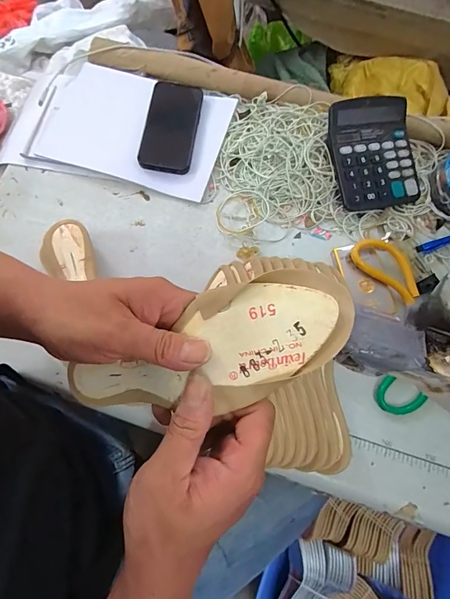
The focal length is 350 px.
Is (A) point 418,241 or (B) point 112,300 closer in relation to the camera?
(B) point 112,300

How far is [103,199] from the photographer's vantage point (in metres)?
0.495

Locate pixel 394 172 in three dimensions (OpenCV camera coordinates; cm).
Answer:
(23.0, -17.3, 47.0)

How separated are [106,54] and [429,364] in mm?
629

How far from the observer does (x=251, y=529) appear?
1.463 feet

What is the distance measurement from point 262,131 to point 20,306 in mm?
416

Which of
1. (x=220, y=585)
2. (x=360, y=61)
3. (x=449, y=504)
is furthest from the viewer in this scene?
(x=360, y=61)

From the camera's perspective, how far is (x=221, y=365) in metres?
0.233

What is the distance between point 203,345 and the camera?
227mm

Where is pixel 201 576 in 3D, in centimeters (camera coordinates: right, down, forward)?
(-2.8, 33.5, 41.7)

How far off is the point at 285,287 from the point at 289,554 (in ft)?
3.147

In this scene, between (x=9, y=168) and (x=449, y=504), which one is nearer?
(x=449, y=504)

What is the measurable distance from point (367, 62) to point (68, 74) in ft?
2.341

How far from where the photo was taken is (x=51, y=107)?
52.6 cm

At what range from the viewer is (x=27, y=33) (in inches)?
29.83

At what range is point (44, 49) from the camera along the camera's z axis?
30.20 inches

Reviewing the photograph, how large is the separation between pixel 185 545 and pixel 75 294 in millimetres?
166

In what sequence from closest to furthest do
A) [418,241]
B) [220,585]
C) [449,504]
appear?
[449,504] < [220,585] < [418,241]

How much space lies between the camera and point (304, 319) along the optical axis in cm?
22.5

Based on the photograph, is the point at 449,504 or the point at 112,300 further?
the point at 449,504

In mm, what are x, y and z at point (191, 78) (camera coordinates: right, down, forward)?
(-53, -346, 538)

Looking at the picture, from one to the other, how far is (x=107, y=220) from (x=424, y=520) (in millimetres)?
534

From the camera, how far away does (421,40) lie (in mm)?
775
